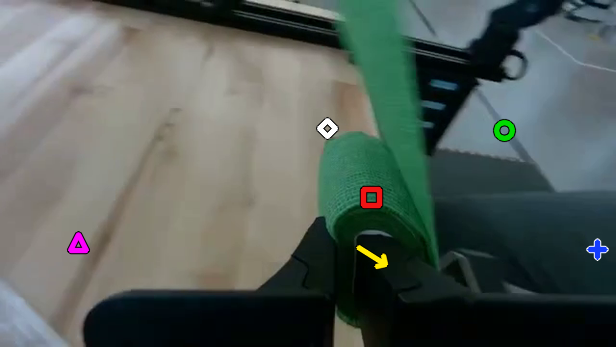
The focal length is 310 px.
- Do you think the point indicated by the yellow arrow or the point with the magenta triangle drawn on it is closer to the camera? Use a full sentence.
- Of the point indicated by the yellow arrow and the point with the magenta triangle drawn on it, nearest the camera position is the point indicated by the yellow arrow.
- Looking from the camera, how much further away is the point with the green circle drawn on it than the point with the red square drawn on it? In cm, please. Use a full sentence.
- Depth-wise, the point with the green circle drawn on it exceeds the point with the red square drawn on it by 186.9cm.
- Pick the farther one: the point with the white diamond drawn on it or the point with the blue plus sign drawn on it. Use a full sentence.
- Seen from the camera, of the point with the white diamond drawn on it and the point with the blue plus sign drawn on it the further one is the point with the blue plus sign drawn on it.
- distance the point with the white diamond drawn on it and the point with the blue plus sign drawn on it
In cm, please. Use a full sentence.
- Taking depth into account, the point with the white diamond drawn on it and the point with the blue plus sign drawn on it are 40.9cm apart.
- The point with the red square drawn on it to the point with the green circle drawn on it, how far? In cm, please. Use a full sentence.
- Between the point with the red square drawn on it and the point with the green circle drawn on it, the distance is 225.0cm.
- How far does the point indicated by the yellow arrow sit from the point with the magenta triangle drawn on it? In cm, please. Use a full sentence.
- distance from the point with the magenta triangle drawn on it to the point indicated by the yellow arrow is roughly 22.7cm
